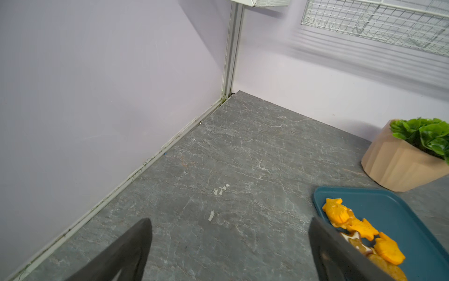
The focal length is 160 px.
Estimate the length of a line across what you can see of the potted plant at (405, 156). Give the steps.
Real span ~ 15.9 cm
Edges: (405, 120), (405, 190)
Span in the image = 190 - 120 = 70 px
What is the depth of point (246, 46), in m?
0.560
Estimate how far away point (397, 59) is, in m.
0.409
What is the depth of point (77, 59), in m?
0.211
